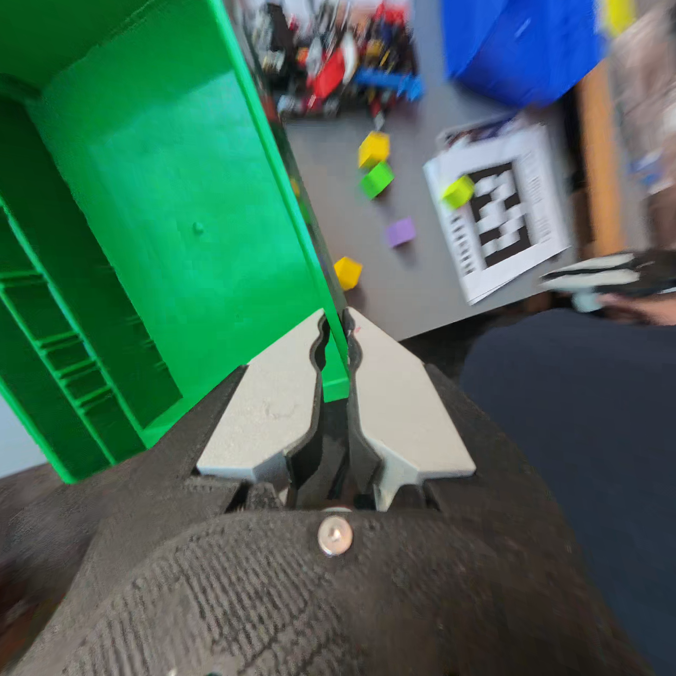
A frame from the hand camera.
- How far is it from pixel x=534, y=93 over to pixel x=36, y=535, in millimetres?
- roughly 1434 millimetres
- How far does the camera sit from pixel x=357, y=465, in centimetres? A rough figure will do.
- I'd estimate 8 centimetres.
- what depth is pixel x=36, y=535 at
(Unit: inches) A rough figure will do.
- Estimated at 29 inches.
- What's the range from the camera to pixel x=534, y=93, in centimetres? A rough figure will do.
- About 44 centimetres.
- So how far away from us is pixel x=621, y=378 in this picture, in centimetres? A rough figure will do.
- Close to 22 centimetres.
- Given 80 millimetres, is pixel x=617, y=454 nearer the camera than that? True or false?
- false
